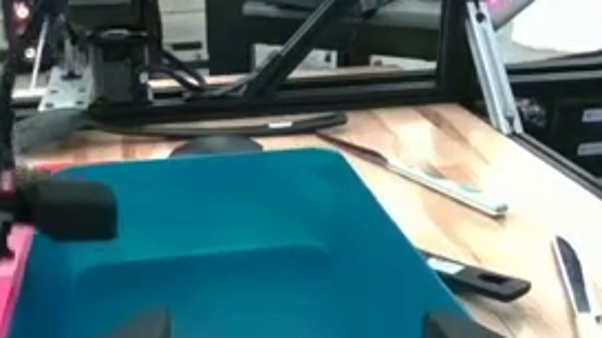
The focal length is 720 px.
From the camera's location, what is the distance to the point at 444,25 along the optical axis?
79.6 centimetres

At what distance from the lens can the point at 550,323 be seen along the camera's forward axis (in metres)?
0.42

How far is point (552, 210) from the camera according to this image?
54.3cm

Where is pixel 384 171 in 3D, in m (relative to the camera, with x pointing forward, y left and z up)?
(0.615, -0.069, -0.003)

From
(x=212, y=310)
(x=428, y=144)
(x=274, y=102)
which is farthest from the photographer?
(x=274, y=102)

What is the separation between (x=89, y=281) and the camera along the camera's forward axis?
0.46 m

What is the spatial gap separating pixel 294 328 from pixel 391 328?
62 millimetres

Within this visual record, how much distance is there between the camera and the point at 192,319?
0.43m

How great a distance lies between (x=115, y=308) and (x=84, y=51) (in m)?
0.41

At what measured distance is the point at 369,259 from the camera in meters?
0.43

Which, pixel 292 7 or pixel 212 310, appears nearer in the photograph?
pixel 212 310

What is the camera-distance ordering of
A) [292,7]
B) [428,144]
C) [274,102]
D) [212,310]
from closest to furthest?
[212,310]
[428,144]
[274,102]
[292,7]

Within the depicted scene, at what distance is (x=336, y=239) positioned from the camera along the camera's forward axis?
1.620 ft

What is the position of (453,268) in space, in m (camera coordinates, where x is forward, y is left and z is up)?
(0.460, -0.095, -0.063)

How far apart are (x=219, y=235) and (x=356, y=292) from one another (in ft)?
0.35

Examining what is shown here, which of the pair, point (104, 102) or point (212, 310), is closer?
point (212, 310)

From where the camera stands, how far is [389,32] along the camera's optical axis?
0.96 metres

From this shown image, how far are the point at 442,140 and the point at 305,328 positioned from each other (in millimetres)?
303

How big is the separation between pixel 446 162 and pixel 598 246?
16.6 cm

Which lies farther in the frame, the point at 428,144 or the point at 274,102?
the point at 274,102

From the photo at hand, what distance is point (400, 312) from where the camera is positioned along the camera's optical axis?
15.15 inches

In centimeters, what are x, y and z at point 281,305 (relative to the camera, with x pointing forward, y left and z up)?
(44.8, 1.4, -8.6)

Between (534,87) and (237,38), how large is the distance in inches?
21.82
